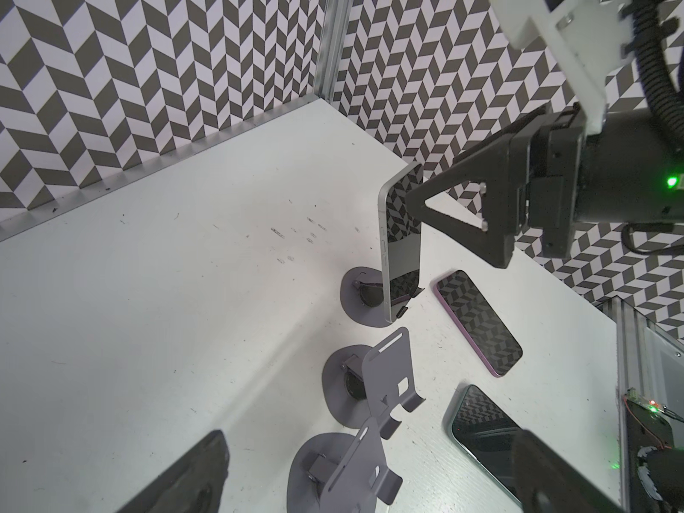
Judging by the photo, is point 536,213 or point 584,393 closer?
point 536,213

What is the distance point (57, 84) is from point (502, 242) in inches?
16.22

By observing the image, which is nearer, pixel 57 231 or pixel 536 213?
pixel 536 213

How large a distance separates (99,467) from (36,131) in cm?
29.5

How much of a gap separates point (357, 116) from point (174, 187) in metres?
0.42

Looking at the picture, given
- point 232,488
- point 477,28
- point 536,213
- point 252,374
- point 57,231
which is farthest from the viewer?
point 477,28

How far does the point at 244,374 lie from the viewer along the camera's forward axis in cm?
28.6

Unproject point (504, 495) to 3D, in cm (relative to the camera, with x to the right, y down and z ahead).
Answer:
(17.3, 23.9, 27.7)

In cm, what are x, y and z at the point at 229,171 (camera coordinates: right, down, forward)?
(-15.6, -11.0, 43.2)

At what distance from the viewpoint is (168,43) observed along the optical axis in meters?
0.36

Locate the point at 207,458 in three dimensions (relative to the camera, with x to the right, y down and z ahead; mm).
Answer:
(-38, 53, 80)

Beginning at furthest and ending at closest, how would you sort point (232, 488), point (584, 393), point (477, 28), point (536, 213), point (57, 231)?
1. point (477, 28)
2. point (584, 393)
3. point (57, 231)
4. point (232, 488)
5. point (536, 213)

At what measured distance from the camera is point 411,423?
0.30 m

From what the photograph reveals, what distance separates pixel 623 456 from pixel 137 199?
2.268 ft

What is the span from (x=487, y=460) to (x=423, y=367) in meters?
0.11

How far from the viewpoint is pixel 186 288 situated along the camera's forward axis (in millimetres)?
321

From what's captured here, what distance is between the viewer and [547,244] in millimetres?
152

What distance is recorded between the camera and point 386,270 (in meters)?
0.27

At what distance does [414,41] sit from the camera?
515mm

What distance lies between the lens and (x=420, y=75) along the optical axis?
53.6 centimetres

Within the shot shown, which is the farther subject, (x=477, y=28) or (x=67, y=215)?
(x=477, y=28)

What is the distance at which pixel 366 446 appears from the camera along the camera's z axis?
0.18 m

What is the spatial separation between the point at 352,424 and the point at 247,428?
10.1cm
